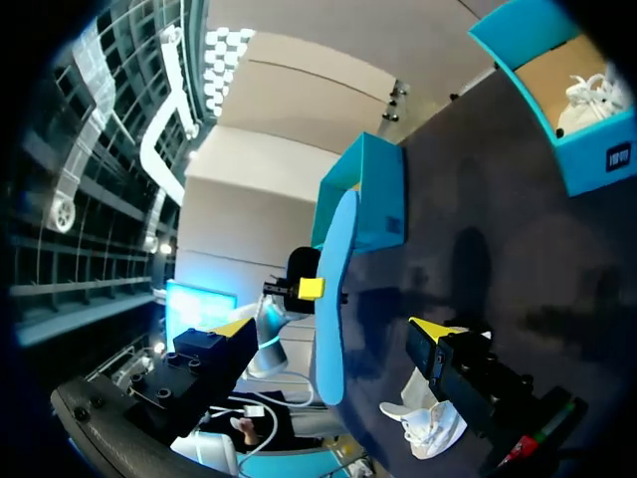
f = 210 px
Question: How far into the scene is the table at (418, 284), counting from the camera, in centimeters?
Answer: 44.0cm

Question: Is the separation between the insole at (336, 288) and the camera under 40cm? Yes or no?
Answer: Yes

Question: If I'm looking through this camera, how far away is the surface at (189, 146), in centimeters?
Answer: 493.4cm

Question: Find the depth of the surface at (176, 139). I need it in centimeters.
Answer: 440.5cm

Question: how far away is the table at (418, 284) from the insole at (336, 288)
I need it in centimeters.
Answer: 30.0cm

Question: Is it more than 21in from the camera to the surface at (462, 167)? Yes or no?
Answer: No

